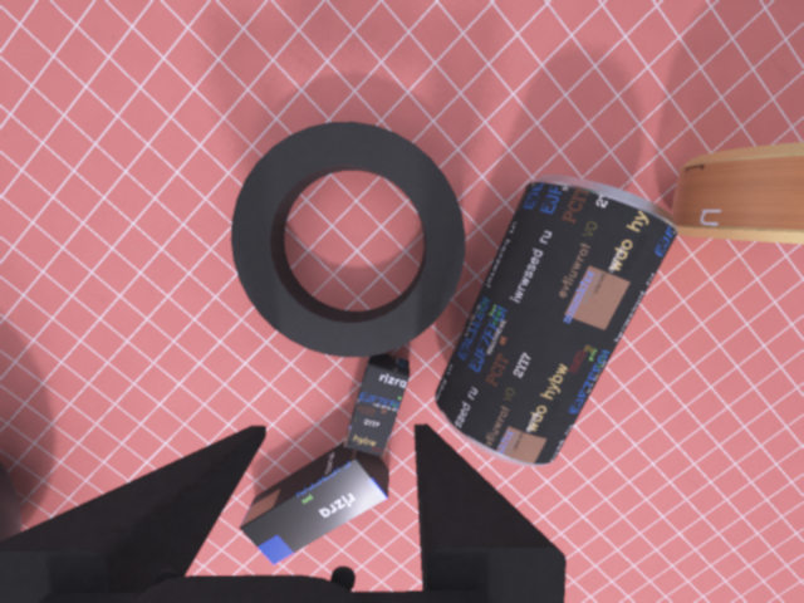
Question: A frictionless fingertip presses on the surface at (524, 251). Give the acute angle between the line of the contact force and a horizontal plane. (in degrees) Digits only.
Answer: 30

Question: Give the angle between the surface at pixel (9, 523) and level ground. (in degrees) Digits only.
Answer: 59

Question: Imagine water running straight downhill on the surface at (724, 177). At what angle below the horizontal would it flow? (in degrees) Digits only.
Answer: 74

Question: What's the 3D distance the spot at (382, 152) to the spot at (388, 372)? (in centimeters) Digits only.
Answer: 10.9

